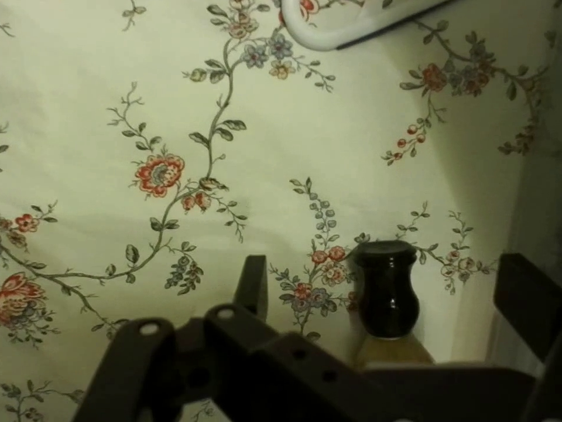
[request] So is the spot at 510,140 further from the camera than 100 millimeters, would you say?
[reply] Yes.
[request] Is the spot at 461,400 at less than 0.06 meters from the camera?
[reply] No.
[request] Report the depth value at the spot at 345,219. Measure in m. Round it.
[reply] Roughly 0.26 meters from the viewpoint.
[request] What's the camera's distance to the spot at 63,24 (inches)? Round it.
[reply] Roughly 9 inches from the viewpoint.
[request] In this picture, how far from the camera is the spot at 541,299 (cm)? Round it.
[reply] I'd say 13 centimeters.
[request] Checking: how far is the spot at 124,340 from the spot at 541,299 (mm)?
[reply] Best guess: 118 millimeters.
